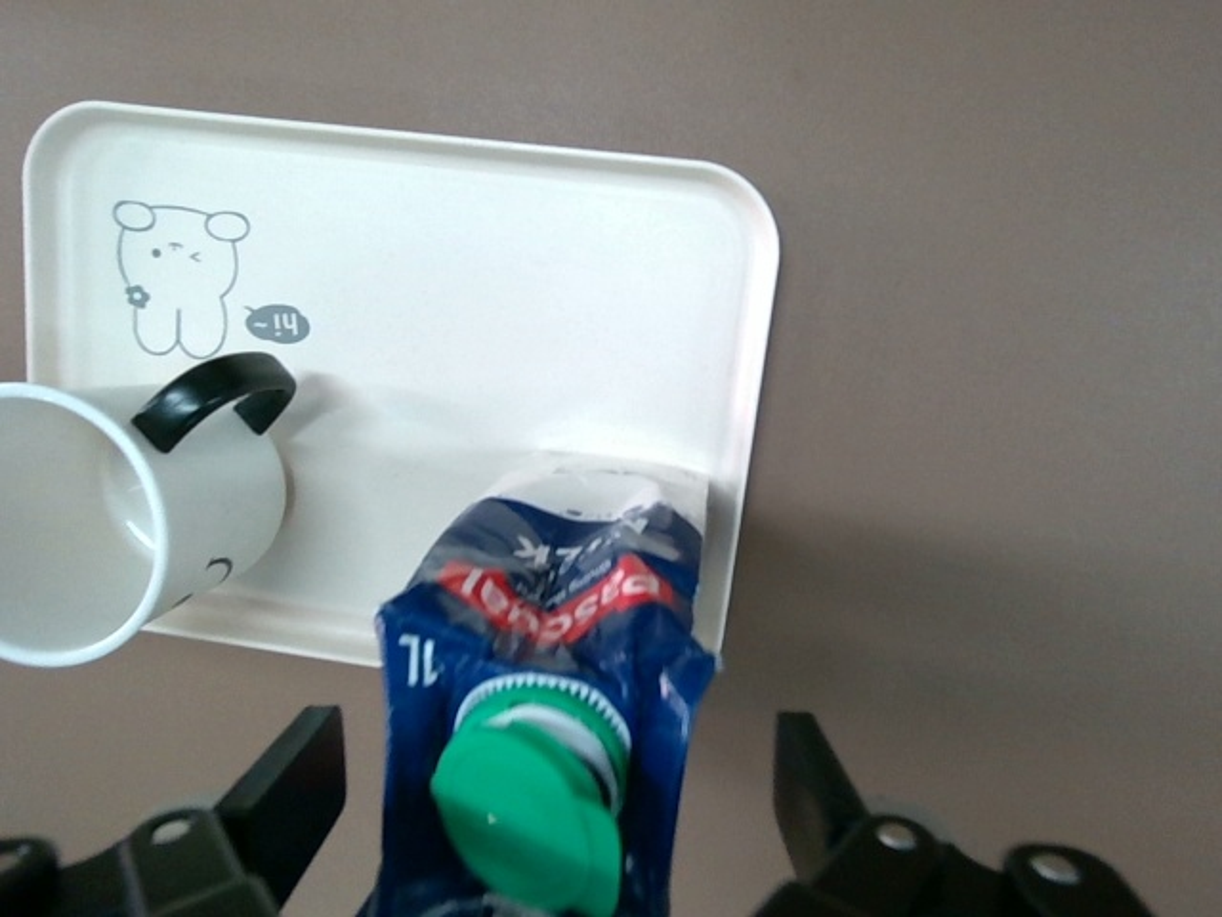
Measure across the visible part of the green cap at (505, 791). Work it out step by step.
Physical span ≈ 2.7 cm
Opposite edges: (433, 782), (607, 804)
Span in pixels = √((607 − 433)² + (804 − 782)²) = 175 px
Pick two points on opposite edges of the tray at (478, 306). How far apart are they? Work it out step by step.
Physical span ≈ 22.5 cm
Opposite edges: (357, 661), (409, 135)
Span in pixels = √((409 − 357)² + (661 − 135)²) = 529 px
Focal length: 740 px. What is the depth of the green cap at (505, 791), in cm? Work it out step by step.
Distance = focal length × physical span / span in pixels = 740 × 2.7 / 175 = 11.4 cm
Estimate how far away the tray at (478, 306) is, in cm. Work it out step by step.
Distance = focal length × physical span / span in pixels = 740 × 22.5 / 529 = 31.5 cm
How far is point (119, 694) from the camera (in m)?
0.348
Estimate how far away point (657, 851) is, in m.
0.121
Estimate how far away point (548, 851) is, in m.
0.111
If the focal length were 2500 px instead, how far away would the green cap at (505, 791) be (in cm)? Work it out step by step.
Distance = focal length × physical span / span in pixels = 2500 × 2.7 / 175 = 38.6 cm
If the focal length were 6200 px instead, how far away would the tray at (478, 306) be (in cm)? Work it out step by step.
Distance = focal length × physical span / span in pixels = 6200 × 22.5 / 529 = 263.7 cm
